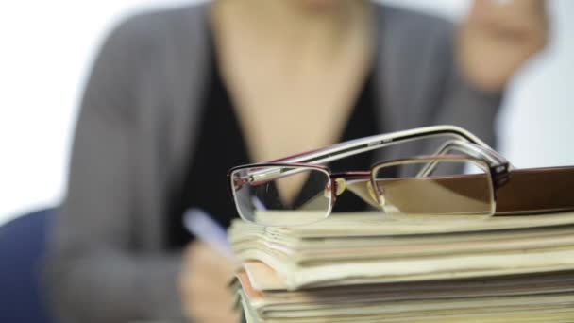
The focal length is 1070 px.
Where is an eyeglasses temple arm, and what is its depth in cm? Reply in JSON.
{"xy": [380, 143], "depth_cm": 55.0}
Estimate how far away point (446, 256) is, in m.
0.529
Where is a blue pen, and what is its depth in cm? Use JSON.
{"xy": [208, 230], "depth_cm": 91.3}
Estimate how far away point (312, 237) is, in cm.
52.2
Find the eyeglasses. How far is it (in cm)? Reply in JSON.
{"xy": [377, 182], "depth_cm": 53.4}
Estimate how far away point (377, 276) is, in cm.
51.7
